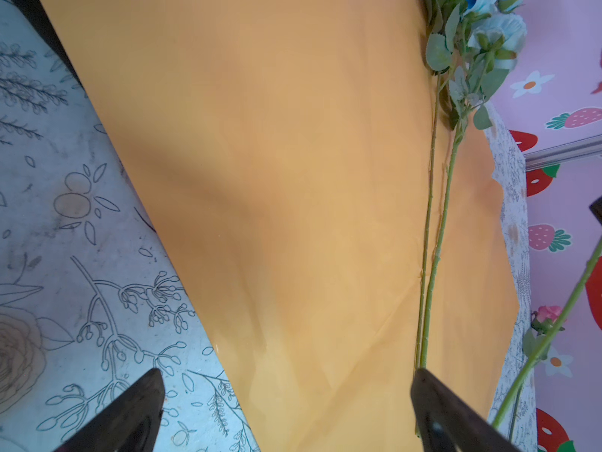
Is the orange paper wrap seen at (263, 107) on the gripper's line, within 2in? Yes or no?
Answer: No
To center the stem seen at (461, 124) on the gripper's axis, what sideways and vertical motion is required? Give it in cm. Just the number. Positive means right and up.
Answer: [+24.9, +6.1]
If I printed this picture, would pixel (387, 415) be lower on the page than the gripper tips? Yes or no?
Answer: Yes
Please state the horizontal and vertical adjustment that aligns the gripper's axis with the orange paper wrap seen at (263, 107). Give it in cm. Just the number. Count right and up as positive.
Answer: [-1.6, +8.4]
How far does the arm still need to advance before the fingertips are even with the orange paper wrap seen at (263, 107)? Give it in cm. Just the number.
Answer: 13.3
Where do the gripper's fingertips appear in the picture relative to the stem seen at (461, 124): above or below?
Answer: Below
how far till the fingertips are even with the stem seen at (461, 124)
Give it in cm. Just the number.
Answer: 32.2
